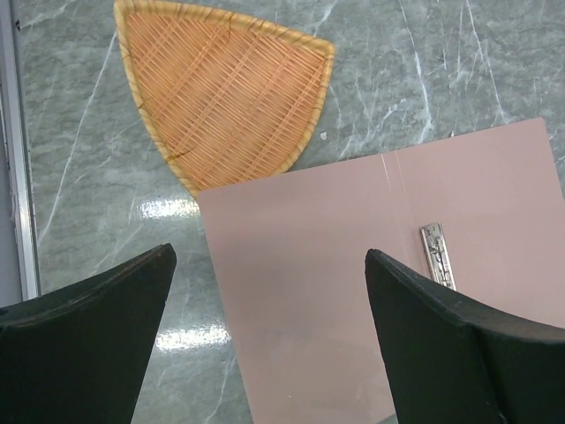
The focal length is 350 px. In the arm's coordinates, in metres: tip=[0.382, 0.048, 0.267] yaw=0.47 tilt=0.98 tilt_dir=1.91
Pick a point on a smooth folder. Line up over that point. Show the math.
Smooth folder: at (291, 236)
Spot straight below the gripper: (238, 248)
Gap right in the picture ≈ 0.057 m
Gap up in the picture ≈ 0.013 m
Picture right, in the arm's axes = (cos(yaw), sin(yaw)) = (cos(0.47), sin(0.47)) = (0.892, 0.453)
Picture up, in the arm's axes = (-sin(yaw), cos(yaw)) = (-0.453, 0.892)
Move = gap right * picture right + gap up * picture up = 0.057 * (0.892, 0.453) + 0.013 * (-0.453, 0.892) = (0.045, 0.037) m
Goal = tip + move = (0.382, 0.048) + (0.045, 0.037) = (0.427, 0.085) m
Length of the move = sqrt(0.045^2 + 0.037^2) = 0.058 m
Lined up to begin with (within 0.02 m)? 0.058 >= 0.02, so no
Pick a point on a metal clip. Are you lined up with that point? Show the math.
Metal clip: at (433, 231)
Spot straight below the gripper: (238, 248)
Gap right in the picture ≈ 0.245 m
Gap up in the picture ≈ 0.021 m
Picture right, in the arm's axes = (cos(yaw), sin(yaw)) = (cos(0.47), sin(0.47)) = (0.892, 0.453)
Picture up, in the arm's axes = (-sin(yaw), cos(yaw)) = (-0.453, 0.892)
Move = gap right * picture right + gap up * picture up = 0.245 * (0.892, 0.453) + 0.021 * (-0.453, 0.892) = (0.209, 0.130) m
Goal = tip + move = (0.382, 0.048) + (0.209, 0.130) = (0.591, 0.178) m
Length of the move = sqrt(0.209^2 + 0.130^2) = 0.246 m
Lined up (within 0.02 m)? 0.246 >= 0.02, so no
